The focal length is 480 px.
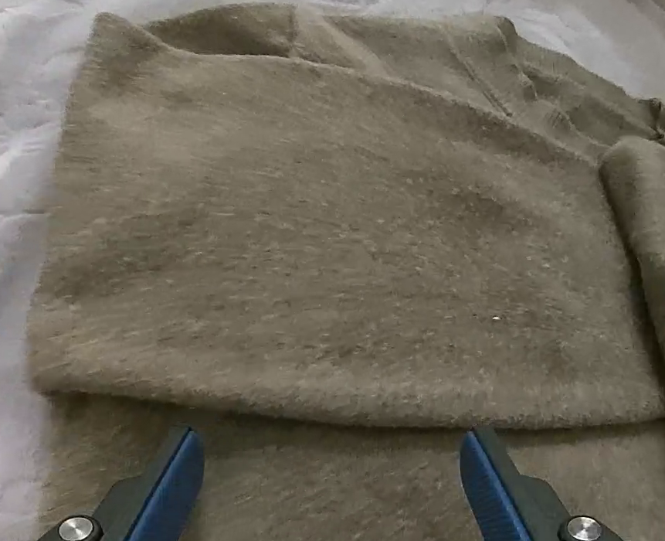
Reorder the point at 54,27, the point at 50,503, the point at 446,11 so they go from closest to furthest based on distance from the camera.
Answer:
the point at 50,503, the point at 54,27, the point at 446,11

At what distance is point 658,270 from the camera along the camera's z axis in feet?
0.524

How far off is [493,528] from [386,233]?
96mm

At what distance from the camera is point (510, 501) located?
3.18 inches

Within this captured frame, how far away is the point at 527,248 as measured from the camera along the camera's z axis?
0.167m

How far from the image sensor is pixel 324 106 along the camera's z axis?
0.165 m

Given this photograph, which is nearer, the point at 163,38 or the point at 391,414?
the point at 391,414

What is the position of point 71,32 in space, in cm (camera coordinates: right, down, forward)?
(-11.6, -10.9, 17.2)

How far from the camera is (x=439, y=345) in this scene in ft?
0.471

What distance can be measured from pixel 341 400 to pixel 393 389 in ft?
0.052

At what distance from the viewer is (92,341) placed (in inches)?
4.55

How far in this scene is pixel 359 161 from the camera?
16.0cm

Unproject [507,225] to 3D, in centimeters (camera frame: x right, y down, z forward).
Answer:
(6.5, -1.7, 16.8)

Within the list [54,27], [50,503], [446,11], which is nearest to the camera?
[50,503]

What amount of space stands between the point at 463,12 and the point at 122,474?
25.8 cm

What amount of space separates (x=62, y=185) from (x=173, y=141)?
3.9cm

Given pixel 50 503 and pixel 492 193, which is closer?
pixel 50 503

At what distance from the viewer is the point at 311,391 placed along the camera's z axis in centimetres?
12.7

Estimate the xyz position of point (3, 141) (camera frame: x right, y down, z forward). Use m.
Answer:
(-0.127, -0.053, 0.149)

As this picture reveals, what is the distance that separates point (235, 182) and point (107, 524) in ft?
0.341

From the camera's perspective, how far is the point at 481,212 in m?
0.167

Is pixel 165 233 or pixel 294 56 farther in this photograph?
pixel 294 56

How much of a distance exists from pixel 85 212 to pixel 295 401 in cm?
8.4
